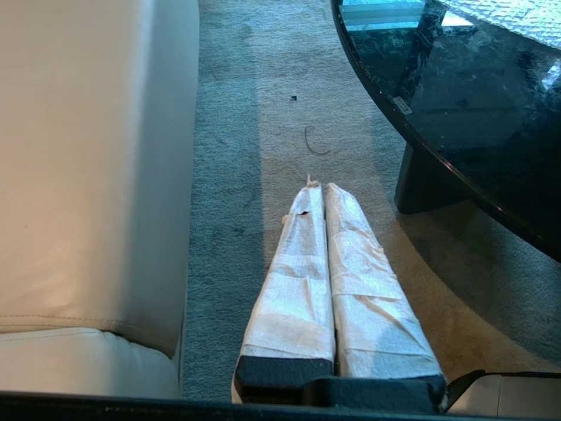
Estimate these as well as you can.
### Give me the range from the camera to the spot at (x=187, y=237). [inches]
Maybe 22.2 in.

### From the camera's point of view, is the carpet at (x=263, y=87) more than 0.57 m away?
Yep.

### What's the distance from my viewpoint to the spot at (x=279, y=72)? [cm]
104.9 cm from the camera.

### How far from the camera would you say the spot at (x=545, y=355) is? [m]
It's 0.680 m away.

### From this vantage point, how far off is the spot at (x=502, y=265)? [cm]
76.3 cm, roughly.

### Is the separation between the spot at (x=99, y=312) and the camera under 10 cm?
Nope.

